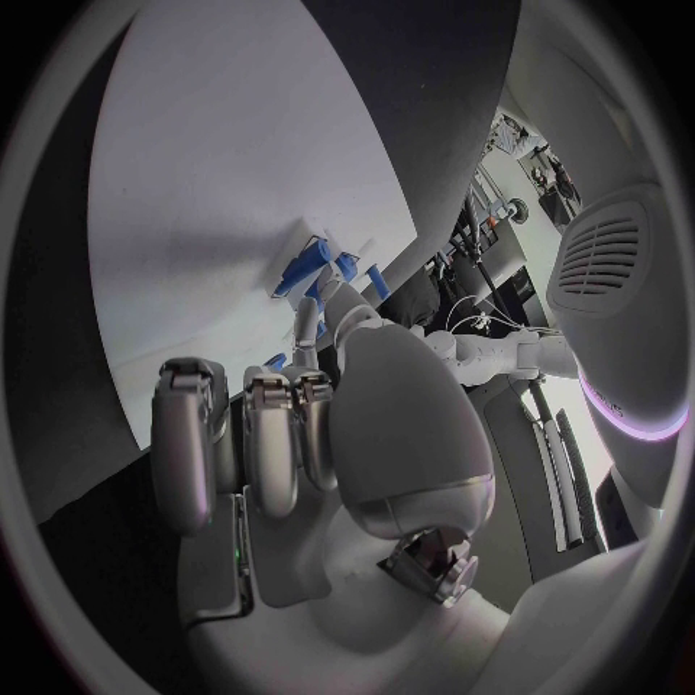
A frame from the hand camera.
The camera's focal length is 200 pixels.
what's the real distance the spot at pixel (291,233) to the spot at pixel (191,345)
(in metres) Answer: The distance from the spot at pixel (291,233) to the spot at pixel (191,345) is 0.105 metres.
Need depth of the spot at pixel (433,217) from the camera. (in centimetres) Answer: The spot at pixel (433,217) is at a depth of 31.3 centimetres.
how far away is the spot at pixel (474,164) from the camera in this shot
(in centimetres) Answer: From where the picture was taken, the spot at pixel (474,164) is about 20.8 centimetres away.
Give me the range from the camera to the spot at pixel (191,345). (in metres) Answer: From the viewpoint of this photo, the spot at pixel (191,345) is 0.127 metres away.
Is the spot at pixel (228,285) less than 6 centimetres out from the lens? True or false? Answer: false
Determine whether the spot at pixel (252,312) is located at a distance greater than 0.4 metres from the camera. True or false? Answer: false
